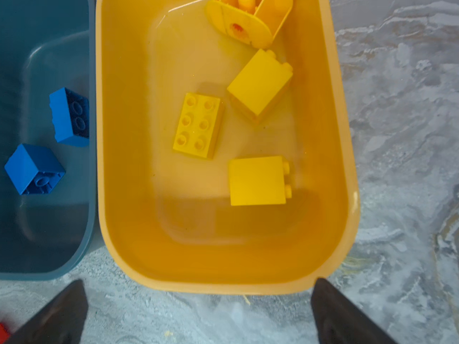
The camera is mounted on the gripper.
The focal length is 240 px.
- The blue lego located at (35, 169) and the yellow brick located at (203, 107), which one is more close to the robot fingers?
- The yellow brick.
- tool tip to the yellow tub located at (184, 242), distance please
Use centimetres. Say it as you would aloud.
- Twelve centimetres.
- If we only count the gripper's forward direction, how far is the dark teal plastic tub located at (25, 54) from the fingertips? Use centimetres. Say it as you would aloud.
- Twenty-five centimetres.
- Shift the hand to face the dark teal plastic tub located at (25, 54): how much over and up or down? Use centimetres. Say it as you would aloud.
- Left: twenty centimetres and up: six centimetres.
